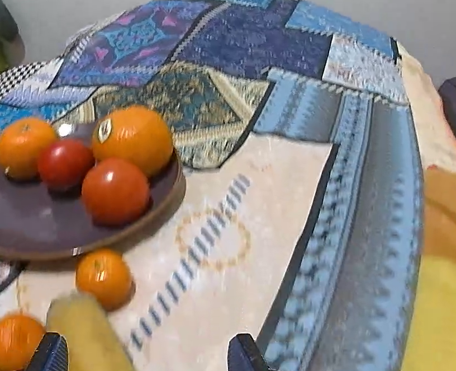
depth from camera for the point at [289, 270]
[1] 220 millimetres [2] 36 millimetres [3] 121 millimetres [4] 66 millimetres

1

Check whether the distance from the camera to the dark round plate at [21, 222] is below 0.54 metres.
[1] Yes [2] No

1

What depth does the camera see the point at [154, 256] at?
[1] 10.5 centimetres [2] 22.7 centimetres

2

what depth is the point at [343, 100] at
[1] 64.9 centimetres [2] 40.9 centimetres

2

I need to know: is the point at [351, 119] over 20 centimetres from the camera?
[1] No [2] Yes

2

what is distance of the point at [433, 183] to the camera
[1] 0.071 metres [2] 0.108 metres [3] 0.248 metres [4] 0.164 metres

3

